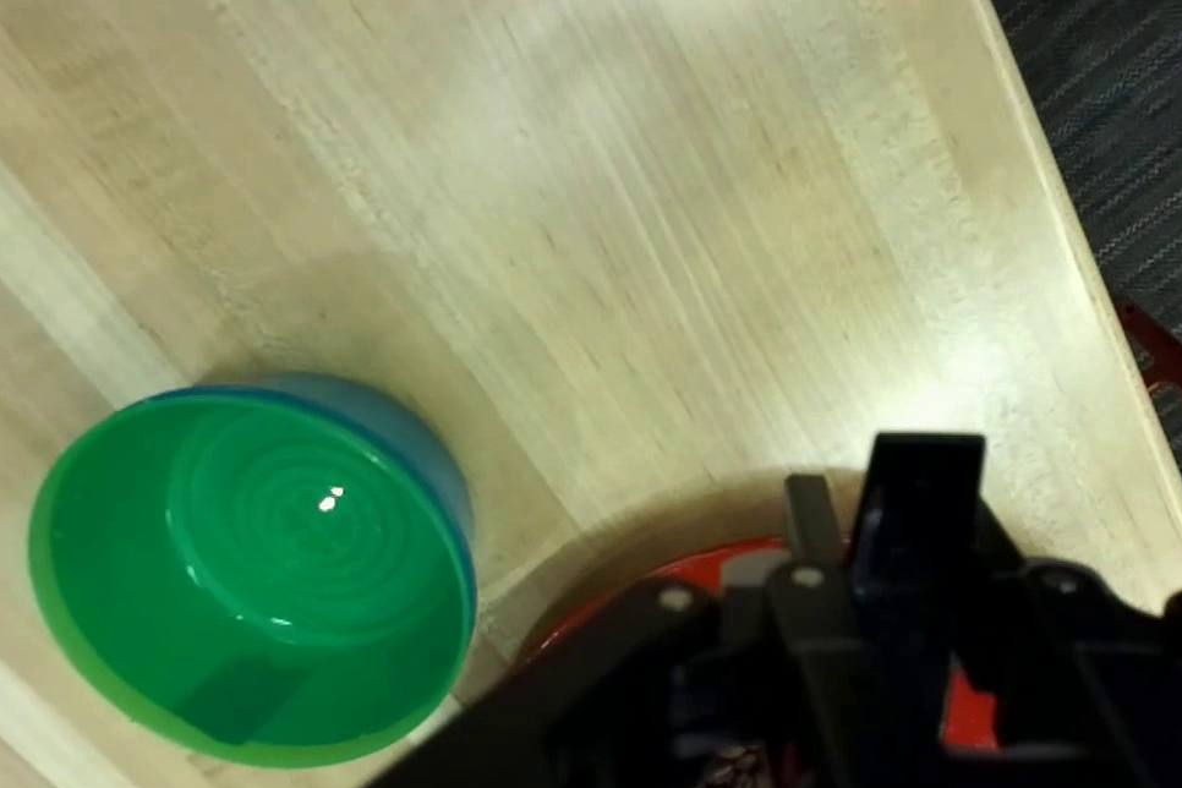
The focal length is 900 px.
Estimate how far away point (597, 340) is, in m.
0.28
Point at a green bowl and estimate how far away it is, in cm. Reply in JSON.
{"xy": [308, 527], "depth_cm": 29.2}
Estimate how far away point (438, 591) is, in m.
0.29
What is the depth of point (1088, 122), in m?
1.24
